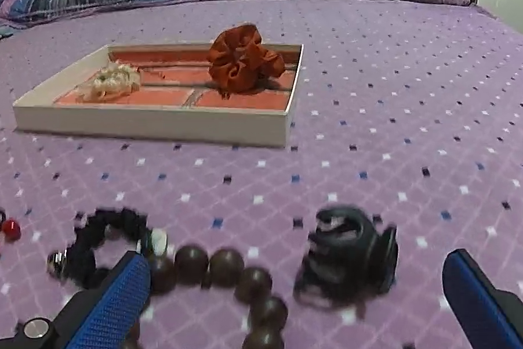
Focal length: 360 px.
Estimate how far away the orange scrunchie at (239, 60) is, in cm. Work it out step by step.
Real size ≈ 7.7 cm
Edges: (229, 29), (255, 86)
Size in the image = sqrt((255 - 229)^2 + (86 - 29)^2) = 63 px
Distance from the camera = focal length * real size / size in the image = 360 * 7.7 / 63 = 44.0 cm
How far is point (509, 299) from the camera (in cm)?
7.5
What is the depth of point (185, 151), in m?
0.309
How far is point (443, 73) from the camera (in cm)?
50.5
